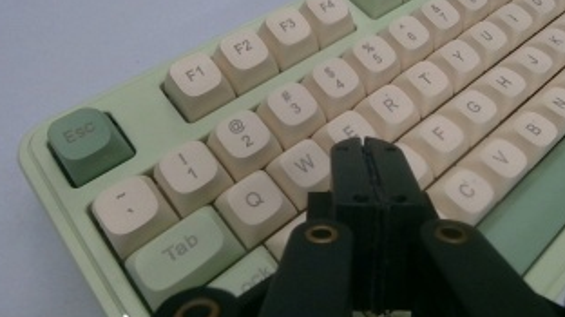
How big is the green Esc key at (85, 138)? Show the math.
Physical span ≈ 1.9 cm
Endpoints: (71, 113), (104, 171)
Span in pixels = √((104 - 71)² + (171 - 113)²) = 67 px
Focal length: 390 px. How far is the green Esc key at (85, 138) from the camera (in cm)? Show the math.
Distance from the camera = focal length × physical span / span in pixels = 390 × 1.9 / 67 = 11.1 cm
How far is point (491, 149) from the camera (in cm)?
13.0
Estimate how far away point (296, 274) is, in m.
0.06
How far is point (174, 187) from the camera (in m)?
0.11
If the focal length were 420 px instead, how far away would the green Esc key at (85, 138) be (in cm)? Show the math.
Distance from the camera = focal length × physical span / span in pixels = 420 × 1.9 / 67 = 11.9 cm
